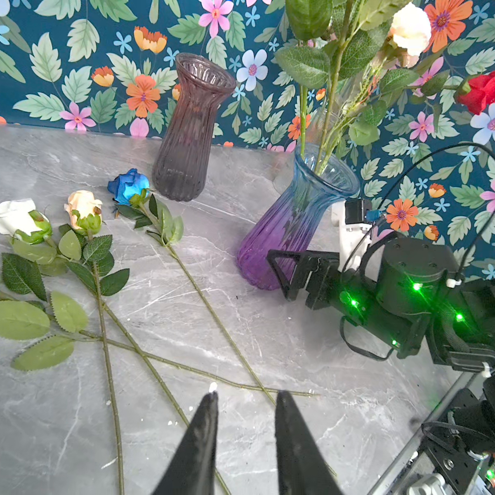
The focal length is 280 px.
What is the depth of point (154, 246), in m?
0.45
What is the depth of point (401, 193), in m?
0.79
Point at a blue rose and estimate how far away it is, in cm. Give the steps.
Location: (131, 182)
Edges: (114, 196), (144, 175)
Size in pixels = sqrt((144 - 114)**2 + (196 - 175)**2) = 37 px
True size ~ 5.5 cm
Distance from the camera = focal length * true size / size in pixels = 280 * 5.5 / 37 = 41.6 cm
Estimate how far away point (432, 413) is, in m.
0.47
